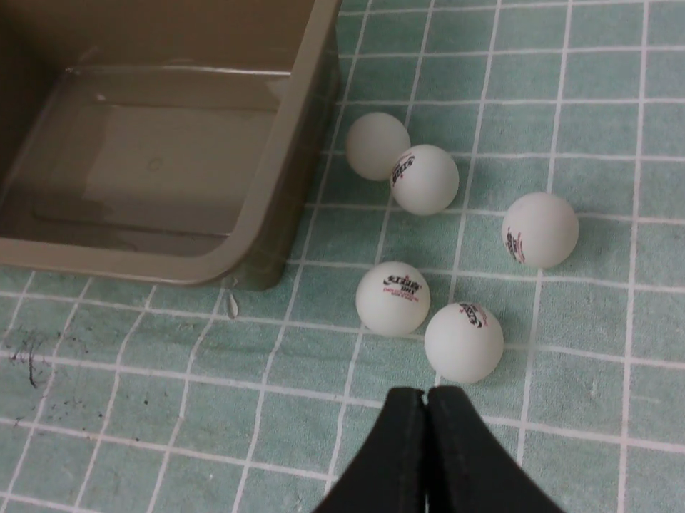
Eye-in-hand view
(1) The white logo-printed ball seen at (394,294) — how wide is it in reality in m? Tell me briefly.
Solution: Edge to edge, the white logo-printed ball seen at (394,294) spans 0.040 m.
